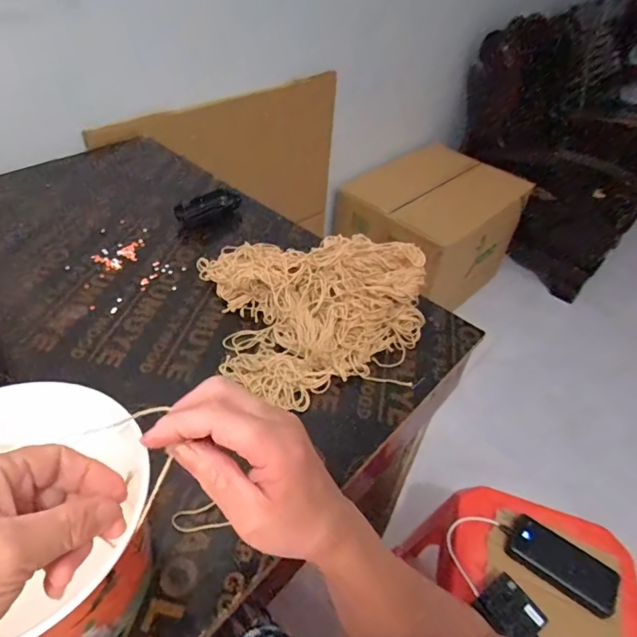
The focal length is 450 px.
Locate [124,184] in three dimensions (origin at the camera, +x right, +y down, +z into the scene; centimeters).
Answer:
(-34.3, -23.6, 79.9)

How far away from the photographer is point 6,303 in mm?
552

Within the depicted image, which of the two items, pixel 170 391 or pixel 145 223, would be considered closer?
pixel 170 391

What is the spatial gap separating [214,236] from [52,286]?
23.5cm

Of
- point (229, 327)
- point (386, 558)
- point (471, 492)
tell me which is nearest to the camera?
point (386, 558)

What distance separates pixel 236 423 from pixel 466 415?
1.574 meters

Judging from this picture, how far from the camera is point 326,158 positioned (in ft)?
5.219

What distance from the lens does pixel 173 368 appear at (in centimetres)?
51.3

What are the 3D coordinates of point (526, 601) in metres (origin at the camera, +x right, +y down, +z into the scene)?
(0.293, 0.398, 0.638)

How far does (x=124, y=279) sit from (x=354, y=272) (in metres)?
0.315

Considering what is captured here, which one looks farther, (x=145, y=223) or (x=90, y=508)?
(x=145, y=223)

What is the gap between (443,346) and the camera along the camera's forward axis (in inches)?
22.60

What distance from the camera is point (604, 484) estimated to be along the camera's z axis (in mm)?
1558

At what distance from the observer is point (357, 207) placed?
1639mm

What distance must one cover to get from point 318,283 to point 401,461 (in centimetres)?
37.0

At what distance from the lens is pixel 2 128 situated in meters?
0.812

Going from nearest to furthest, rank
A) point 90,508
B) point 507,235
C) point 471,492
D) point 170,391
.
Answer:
point 90,508
point 170,391
point 471,492
point 507,235

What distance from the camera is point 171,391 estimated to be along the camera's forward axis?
1.604 feet

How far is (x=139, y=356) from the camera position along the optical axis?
1.704 ft

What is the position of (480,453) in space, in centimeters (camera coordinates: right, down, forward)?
(59.1, 49.4, 165.5)

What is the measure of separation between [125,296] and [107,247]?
12.2cm

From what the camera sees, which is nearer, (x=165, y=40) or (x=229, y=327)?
(x=229, y=327)

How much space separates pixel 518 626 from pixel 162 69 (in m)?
2.096
